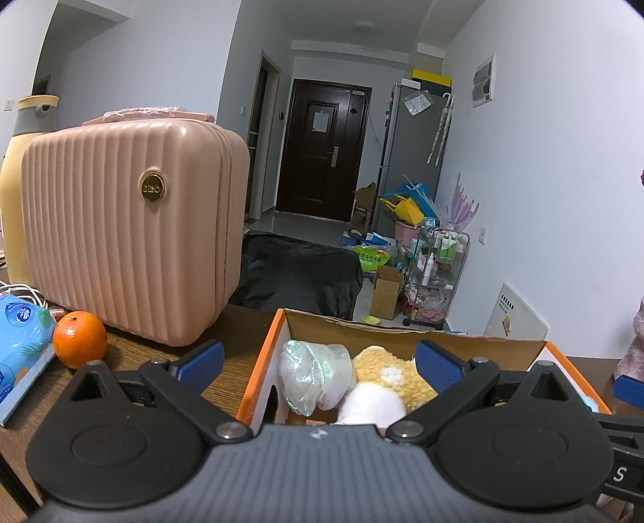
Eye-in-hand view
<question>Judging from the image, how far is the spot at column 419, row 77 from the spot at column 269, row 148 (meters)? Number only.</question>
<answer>2.17</answer>
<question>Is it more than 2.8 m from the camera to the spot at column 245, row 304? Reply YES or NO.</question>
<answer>NO</answer>
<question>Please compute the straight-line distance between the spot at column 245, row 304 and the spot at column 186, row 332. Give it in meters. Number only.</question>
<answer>0.85</answer>
